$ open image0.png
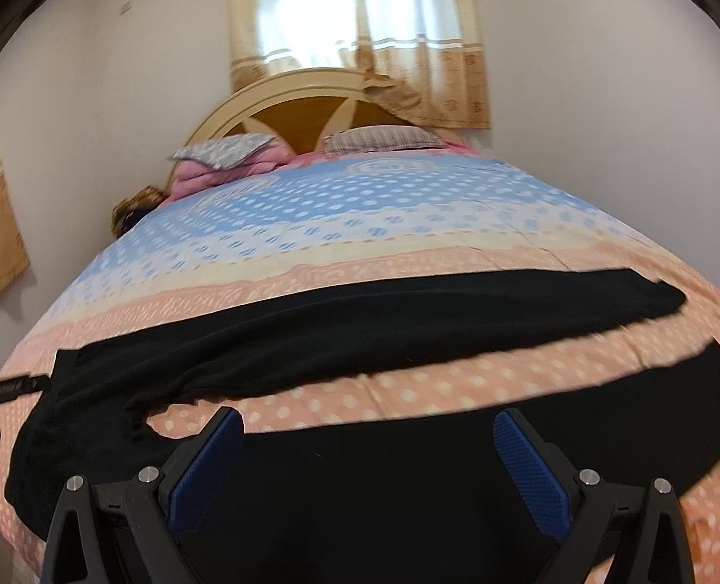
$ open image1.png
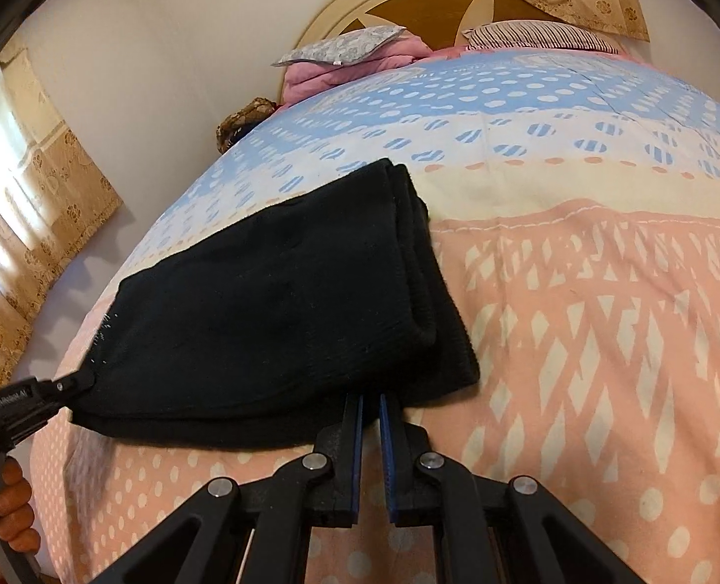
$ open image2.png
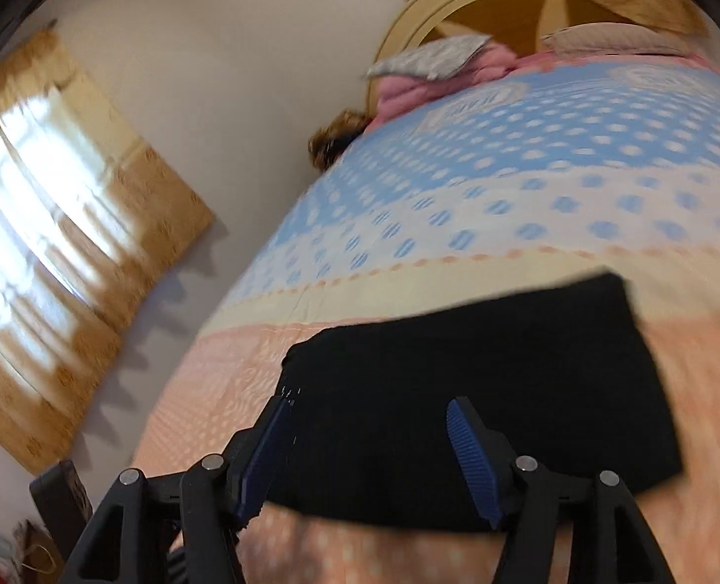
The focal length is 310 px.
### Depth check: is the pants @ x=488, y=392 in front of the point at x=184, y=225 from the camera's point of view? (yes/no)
yes

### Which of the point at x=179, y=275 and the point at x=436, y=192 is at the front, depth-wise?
point at x=436, y=192

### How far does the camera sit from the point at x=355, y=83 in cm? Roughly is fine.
143

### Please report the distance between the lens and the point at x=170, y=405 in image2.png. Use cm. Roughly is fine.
45

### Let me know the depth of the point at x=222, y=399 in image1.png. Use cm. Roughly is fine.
12

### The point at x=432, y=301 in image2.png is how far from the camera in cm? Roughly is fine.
27

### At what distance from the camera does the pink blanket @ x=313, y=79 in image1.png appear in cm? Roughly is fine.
93

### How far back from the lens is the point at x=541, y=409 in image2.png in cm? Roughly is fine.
12

